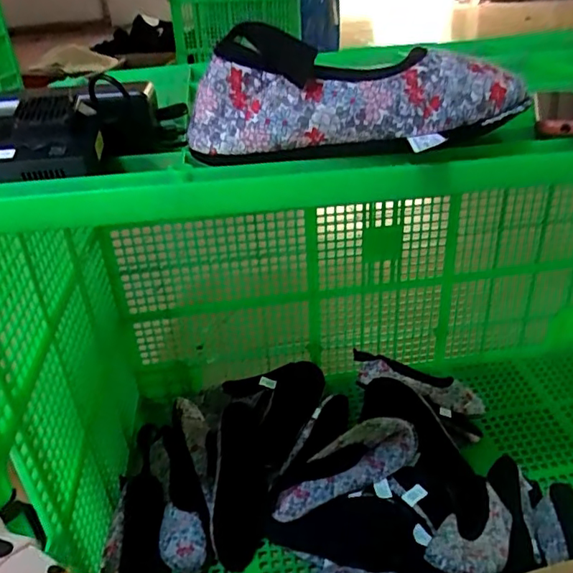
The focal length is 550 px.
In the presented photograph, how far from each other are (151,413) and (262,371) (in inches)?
8.99

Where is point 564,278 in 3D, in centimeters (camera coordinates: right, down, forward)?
(57.0, -1.7, 113.1)

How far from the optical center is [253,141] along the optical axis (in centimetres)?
36.2

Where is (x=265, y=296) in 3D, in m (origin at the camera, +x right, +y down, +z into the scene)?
(-0.039, 0.018, 1.007)

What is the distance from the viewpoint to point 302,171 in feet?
1.149

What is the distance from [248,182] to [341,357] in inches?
30.61

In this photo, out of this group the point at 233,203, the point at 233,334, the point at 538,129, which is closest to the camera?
the point at 233,203

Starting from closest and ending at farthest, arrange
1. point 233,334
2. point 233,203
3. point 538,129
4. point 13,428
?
point 233,203, point 538,129, point 13,428, point 233,334

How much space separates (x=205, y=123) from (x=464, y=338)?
0.887 meters

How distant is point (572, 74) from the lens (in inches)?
33.31

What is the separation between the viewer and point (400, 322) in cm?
106.1

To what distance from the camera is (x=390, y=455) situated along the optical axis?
781mm

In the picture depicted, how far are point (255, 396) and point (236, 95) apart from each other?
0.722 metres

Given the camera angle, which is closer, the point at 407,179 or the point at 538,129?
the point at 407,179

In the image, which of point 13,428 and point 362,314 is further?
point 362,314

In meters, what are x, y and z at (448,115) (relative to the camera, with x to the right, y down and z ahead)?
(0.103, -0.109, 0.350)

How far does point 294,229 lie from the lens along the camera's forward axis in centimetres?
92.4

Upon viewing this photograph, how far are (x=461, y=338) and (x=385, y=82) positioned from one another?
851mm

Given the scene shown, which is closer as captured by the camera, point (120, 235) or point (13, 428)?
point (13, 428)

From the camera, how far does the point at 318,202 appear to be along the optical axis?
354 mm

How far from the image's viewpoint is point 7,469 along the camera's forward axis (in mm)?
497

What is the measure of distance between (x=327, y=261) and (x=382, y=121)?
634 mm

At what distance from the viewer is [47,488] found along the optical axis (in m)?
0.589
